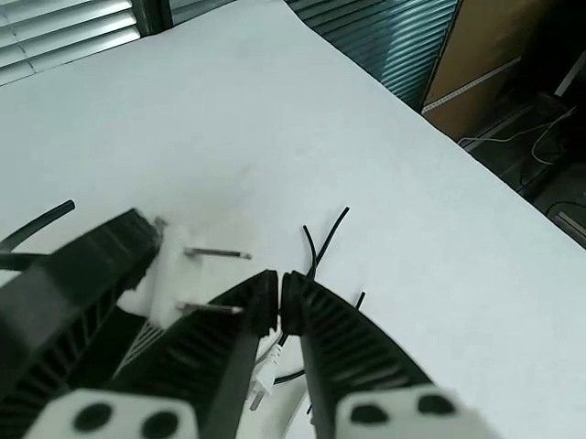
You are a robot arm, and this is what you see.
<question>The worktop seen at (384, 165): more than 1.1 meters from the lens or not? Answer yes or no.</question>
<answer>no</answer>
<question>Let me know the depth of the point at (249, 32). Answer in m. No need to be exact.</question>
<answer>0.59 meters.</answer>
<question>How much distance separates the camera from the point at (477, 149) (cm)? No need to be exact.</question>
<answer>About 147 centimeters.</answer>
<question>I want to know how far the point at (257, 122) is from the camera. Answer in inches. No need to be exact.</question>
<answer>Around 19 inches.</answer>
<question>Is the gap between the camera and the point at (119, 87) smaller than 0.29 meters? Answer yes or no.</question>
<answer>no</answer>
